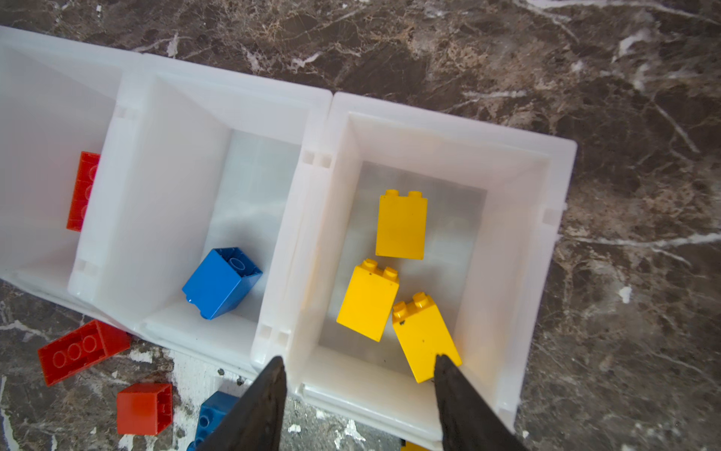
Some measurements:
**Sweeping your eyes across from the right edge, would the square blue lego located at (226, 274) be seen after or before the midpoint?**
after

**In this frame rotated by 180 degrees, is the square blue lego located at (226, 274) to the left or right of the yellow brick located at (419, 326)?**
right

**When laying out callouts, which side of the yellow brick located at (419, 326), right or left, is nearer the gripper?**
left

**Taking the top-left corner as the origin, which would have the maximum y pixel coordinate, the yellow brick located at (419, 326) or the yellow lego located at (401, 212)?**
the yellow brick

